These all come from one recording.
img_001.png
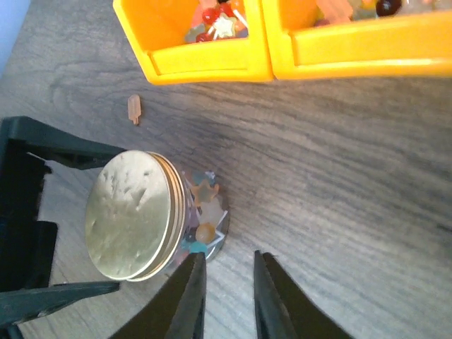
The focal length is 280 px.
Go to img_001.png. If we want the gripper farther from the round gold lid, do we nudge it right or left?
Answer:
Right
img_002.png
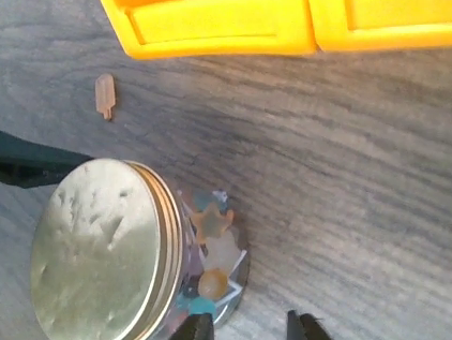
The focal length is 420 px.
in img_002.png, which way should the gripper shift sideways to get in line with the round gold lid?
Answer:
Left
